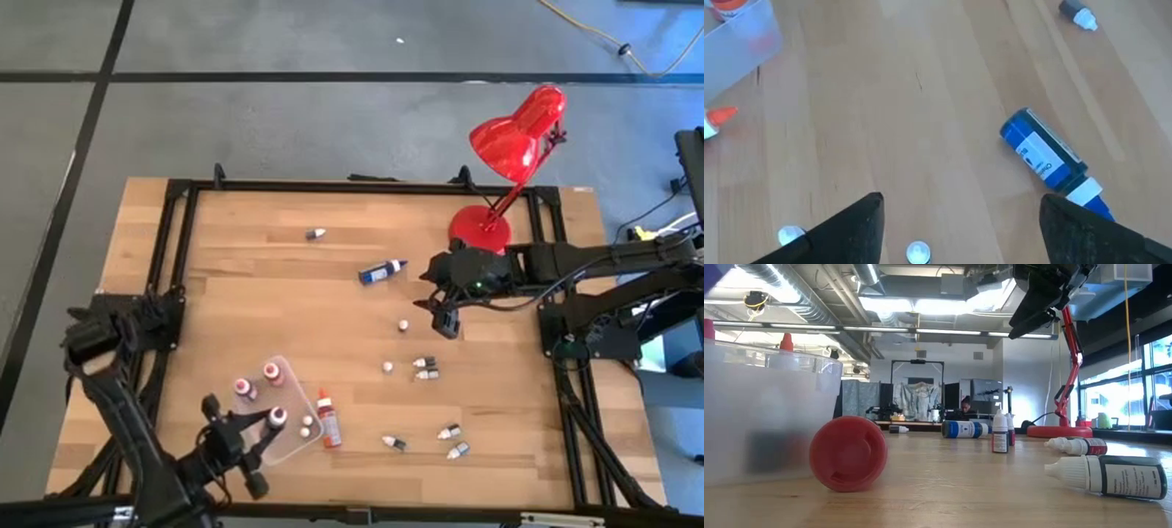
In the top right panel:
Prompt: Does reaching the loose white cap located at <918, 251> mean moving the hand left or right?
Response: left

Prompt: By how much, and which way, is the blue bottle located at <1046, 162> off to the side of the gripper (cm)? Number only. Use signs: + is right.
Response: 8.7

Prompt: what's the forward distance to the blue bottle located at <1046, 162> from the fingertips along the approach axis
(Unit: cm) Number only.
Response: 16.7

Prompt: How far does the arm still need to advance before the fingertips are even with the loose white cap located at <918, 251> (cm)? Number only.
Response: 11.5

